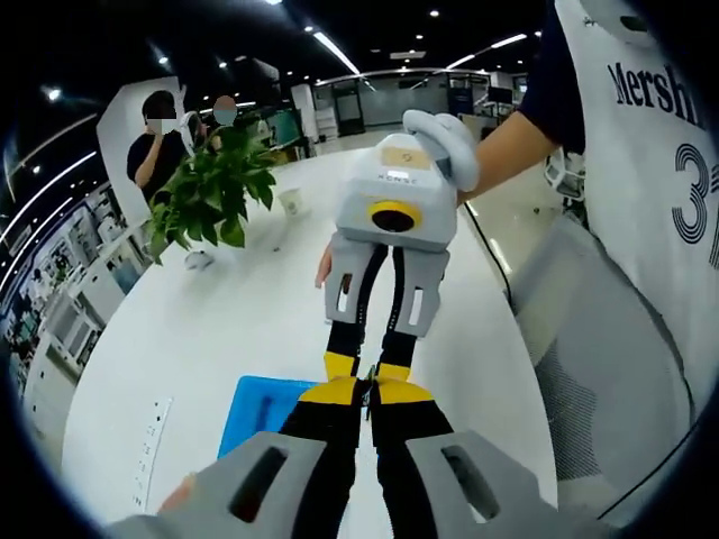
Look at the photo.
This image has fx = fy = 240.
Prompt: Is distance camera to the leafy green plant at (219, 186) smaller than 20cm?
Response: no

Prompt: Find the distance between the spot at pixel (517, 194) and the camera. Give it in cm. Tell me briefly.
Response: The spot at pixel (517, 194) sits 238.0cm from the camera.

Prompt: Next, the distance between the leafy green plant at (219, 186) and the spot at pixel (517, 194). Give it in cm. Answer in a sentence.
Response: The 3D distance between the leafy green plant at (219, 186) and the spot at pixel (517, 194) comes to 305.5cm.

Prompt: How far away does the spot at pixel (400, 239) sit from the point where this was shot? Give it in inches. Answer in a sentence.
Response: The range from the camera to the spot at pixel (400, 239) is 6.0in.

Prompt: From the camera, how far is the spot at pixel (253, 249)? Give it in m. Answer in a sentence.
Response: From where the picture was taken, the spot at pixel (253, 249) is about 0.617m away.

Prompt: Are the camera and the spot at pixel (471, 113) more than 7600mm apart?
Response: no

